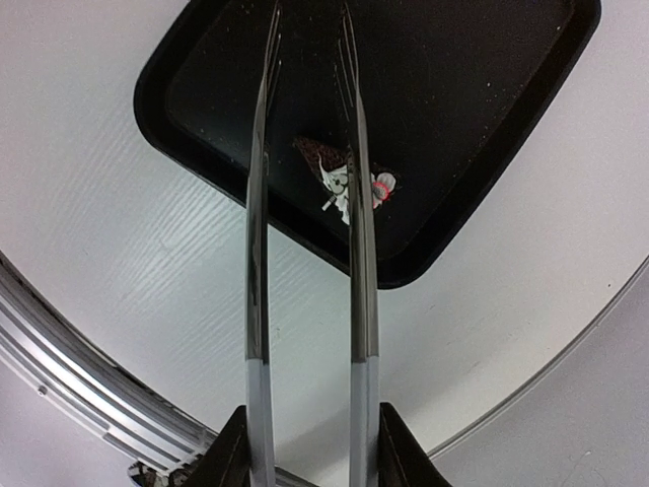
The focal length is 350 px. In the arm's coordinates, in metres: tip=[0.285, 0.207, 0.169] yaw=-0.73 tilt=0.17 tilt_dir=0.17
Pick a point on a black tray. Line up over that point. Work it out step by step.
Black tray: pixel (462, 75)
Where the gripper would land: (289, 238)
Error right in the picture: about 0.132 m
Error up in the picture: about 0.124 m
Picture right, in the arm's axes = (cos(yaw), sin(yaw)) = (cos(-0.73), sin(-0.73)) = (0.745, -0.667)
Picture up, in the arm's axes = (-sin(yaw), cos(yaw)) = (0.667, 0.745)
Move = error right * picture right + error up * picture up = 0.132 * (0.745, -0.667) + 0.124 * (0.667, 0.745) = (0.181, 0.004) m
Target = tip + move = (0.285, 0.207) + (0.181, 0.004) = (0.466, 0.211) m
Length of the move = sqrt(0.181^2 + 0.004^2) = 0.181 m
Lined up before the move (within 0.02 m)? 0.181 >= 0.02, so no
